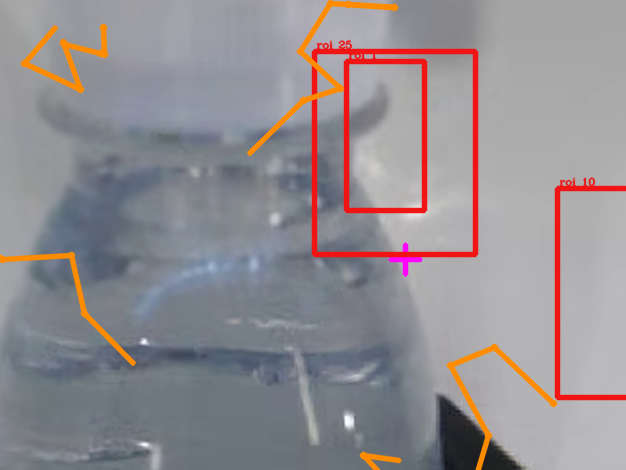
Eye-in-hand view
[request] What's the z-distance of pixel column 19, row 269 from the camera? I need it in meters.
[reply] 0.150m
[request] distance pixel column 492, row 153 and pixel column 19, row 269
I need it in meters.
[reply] 0.081m
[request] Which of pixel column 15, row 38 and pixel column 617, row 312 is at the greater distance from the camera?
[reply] pixel column 617, row 312
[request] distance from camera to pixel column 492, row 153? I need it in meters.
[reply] 0.156m
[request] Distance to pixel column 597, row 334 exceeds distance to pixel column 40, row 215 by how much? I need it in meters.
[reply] 0.026m
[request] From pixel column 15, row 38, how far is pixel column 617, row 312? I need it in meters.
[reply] 0.114m
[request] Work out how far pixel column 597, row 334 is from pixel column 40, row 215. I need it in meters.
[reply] 0.101m
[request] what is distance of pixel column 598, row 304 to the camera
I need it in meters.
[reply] 0.170m
